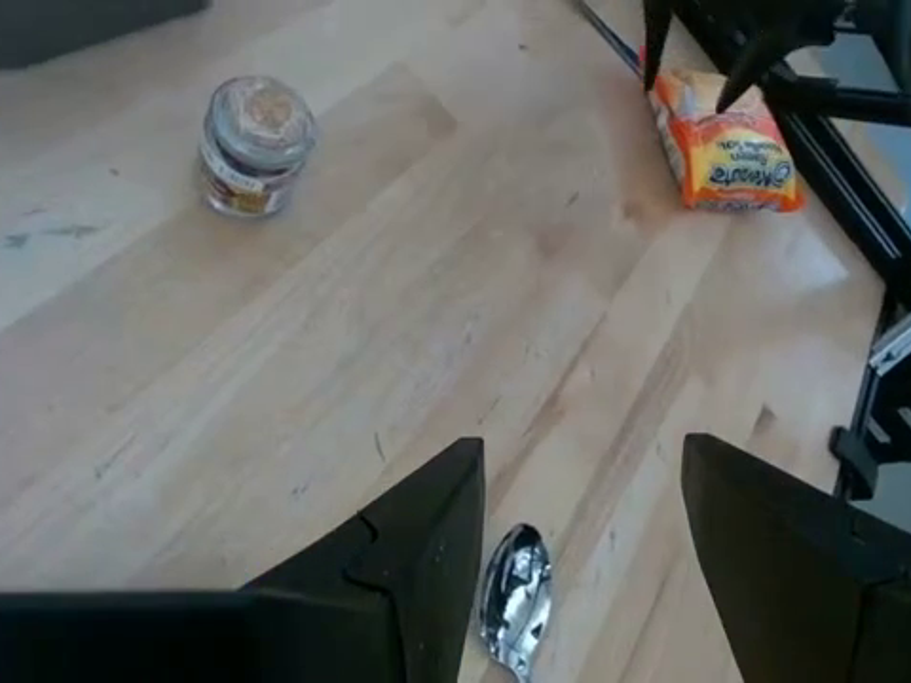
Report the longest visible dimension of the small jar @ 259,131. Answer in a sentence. The actual length of the small jar @ 259,131 is close to 6.0 cm.
